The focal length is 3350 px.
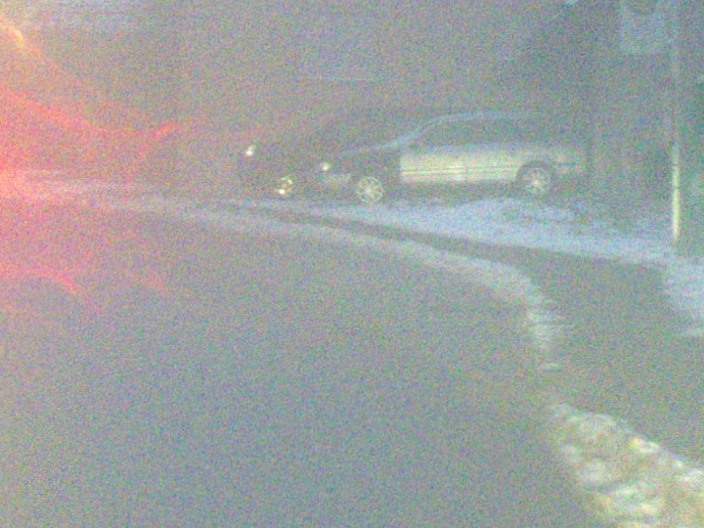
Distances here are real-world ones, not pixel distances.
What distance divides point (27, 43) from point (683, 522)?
58950mm

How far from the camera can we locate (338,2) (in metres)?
59.2

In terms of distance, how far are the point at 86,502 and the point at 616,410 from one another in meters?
4.17

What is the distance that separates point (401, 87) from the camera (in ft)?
195

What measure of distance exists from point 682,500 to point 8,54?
192ft

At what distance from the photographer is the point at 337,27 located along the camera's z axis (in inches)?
2336

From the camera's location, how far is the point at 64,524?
1345 centimetres

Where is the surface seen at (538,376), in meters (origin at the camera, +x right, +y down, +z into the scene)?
(1.15, 0.69, 20.65)

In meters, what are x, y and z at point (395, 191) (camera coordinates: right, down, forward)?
(0.70, -1.17, 53.99)

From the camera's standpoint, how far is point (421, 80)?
5934cm

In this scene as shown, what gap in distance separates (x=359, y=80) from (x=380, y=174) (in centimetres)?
578

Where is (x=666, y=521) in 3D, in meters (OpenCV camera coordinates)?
(1.23, 1.01, 13.19)

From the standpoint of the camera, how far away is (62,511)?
1370 cm

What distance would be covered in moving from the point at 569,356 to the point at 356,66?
37.0m

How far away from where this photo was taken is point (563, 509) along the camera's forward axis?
1384cm

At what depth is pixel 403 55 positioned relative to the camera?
59.3 metres

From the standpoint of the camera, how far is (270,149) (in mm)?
56833
